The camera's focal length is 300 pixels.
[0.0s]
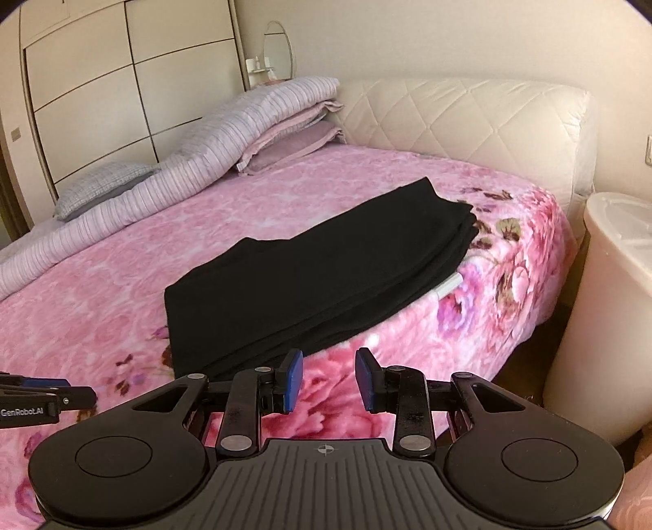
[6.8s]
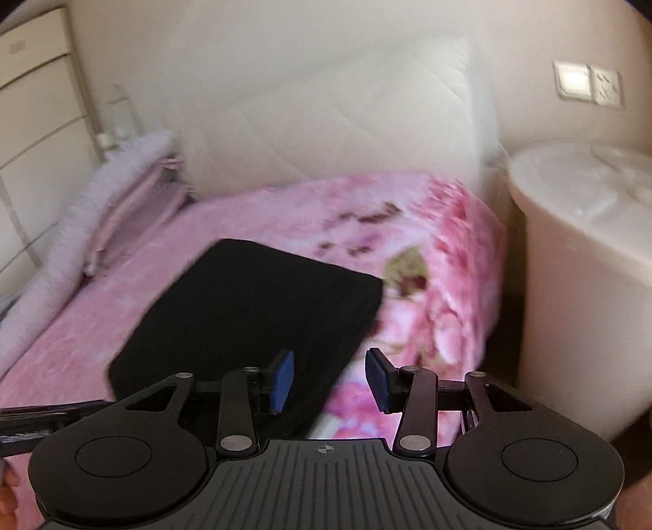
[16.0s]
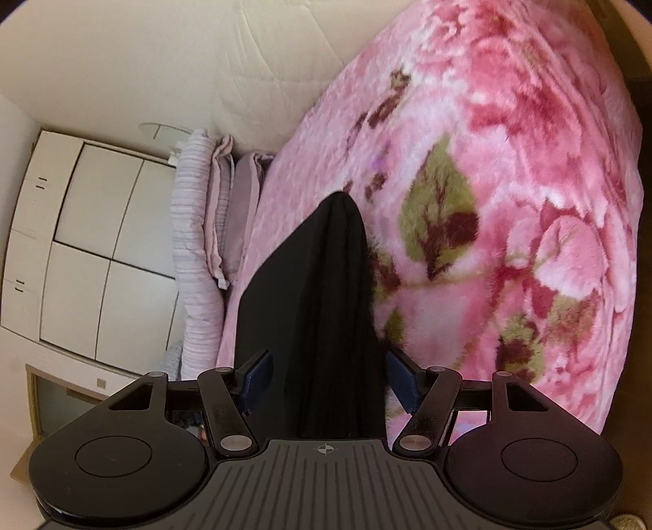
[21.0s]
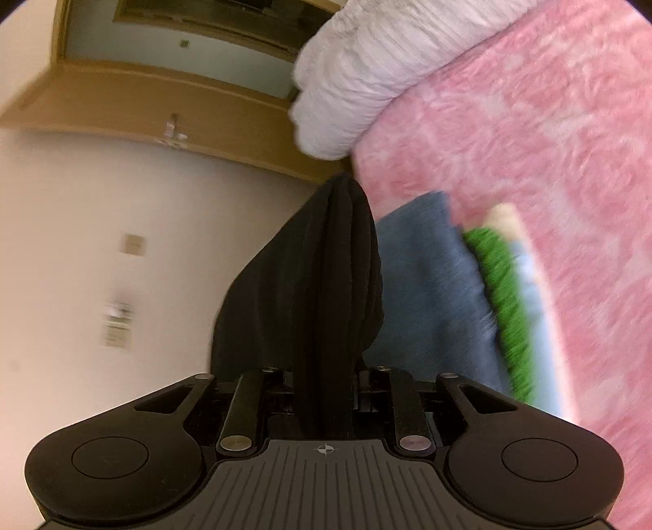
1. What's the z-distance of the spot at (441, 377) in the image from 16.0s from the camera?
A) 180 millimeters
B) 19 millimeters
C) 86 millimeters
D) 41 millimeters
C) 86 millimeters
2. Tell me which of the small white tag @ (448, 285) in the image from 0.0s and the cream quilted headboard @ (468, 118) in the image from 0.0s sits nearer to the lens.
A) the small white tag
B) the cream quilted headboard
A) the small white tag
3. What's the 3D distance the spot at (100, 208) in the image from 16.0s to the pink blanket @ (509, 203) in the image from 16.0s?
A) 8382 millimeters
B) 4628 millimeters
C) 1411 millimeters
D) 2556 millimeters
D) 2556 millimeters
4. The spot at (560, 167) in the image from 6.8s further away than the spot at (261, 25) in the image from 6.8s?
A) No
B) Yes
A) No
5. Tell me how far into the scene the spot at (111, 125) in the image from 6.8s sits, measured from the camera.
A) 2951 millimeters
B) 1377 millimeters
B) 1377 millimeters
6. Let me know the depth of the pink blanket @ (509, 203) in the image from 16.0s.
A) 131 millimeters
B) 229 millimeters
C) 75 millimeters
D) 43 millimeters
A) 131 millimeters
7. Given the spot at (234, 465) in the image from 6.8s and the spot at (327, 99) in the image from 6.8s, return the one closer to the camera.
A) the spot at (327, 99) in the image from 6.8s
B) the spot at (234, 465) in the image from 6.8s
B) the spot at (234, 465) in the image from 6.8s
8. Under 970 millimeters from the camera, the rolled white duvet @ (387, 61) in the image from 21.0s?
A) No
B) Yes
B) Yes
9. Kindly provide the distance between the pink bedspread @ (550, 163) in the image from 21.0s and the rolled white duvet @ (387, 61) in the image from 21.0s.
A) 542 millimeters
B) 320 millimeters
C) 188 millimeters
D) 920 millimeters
B) 320 millimeters
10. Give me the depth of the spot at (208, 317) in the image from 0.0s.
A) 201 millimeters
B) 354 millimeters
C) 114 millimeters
B) 354 millimeters
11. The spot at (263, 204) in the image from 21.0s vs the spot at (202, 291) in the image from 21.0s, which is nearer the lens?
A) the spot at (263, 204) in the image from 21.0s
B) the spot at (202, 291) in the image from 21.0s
B) the spot at (202, 291) in the image from 21.0s
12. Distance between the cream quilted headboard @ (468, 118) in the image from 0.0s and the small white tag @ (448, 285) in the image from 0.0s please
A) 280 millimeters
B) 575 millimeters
B) 575 millimeters
